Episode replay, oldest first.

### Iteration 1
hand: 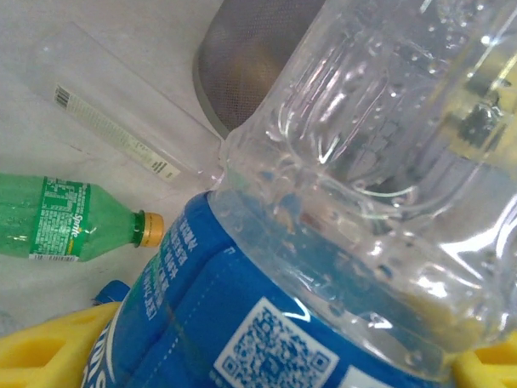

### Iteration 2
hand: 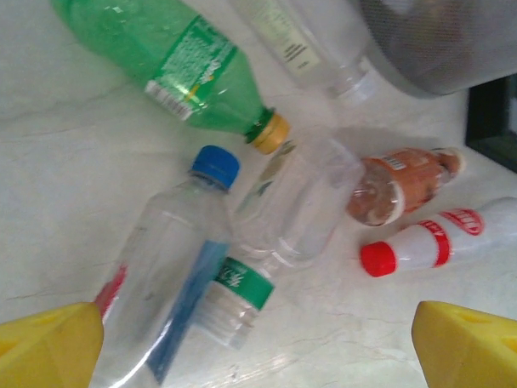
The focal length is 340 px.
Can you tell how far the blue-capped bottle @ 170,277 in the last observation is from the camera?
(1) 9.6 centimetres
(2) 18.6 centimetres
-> (2)
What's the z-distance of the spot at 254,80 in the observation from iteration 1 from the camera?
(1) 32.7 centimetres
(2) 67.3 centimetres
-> (1)
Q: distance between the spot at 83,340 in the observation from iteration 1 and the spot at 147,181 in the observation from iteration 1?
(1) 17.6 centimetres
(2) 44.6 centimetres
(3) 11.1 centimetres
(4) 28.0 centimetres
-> (4)
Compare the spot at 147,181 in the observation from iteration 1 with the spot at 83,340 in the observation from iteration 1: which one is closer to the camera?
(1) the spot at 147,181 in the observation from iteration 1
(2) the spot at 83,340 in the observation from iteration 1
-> (2)
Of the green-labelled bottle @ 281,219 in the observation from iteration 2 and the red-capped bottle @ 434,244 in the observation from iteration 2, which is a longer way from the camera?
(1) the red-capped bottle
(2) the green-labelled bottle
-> (1)
